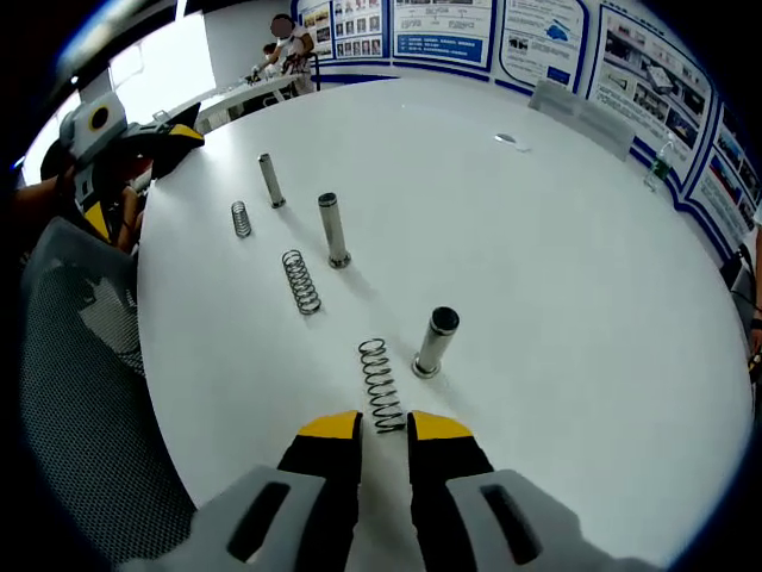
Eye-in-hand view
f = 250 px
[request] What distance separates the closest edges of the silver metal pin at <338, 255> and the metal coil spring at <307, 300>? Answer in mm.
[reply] ~17 mm
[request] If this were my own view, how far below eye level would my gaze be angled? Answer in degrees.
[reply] ~54 deg
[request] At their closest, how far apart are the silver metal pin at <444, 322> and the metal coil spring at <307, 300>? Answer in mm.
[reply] ~70 mm
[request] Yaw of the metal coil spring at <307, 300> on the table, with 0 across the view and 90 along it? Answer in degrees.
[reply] ~63 deg
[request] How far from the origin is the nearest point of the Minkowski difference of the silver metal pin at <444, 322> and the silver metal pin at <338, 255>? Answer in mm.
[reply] ~85 mm
